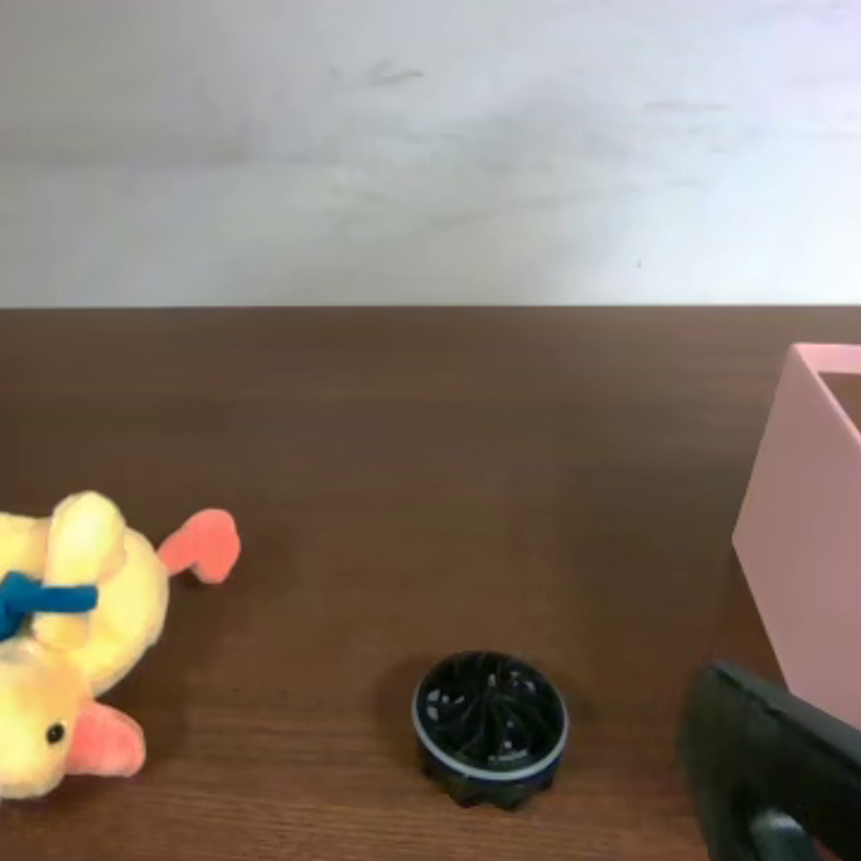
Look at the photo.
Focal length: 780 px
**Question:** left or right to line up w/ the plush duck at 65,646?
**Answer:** left

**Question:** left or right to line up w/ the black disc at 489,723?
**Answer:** right

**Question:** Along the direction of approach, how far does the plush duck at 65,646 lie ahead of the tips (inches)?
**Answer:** approximately 5.4 in

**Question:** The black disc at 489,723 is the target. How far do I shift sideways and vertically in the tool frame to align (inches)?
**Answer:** 2.2 in right, then 5.2 in down

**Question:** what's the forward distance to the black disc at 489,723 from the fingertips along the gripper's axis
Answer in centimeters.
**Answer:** approximately 12.1 cm

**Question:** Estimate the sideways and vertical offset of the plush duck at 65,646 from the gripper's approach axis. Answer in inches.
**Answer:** 3.5 in left, then 4.4 in down

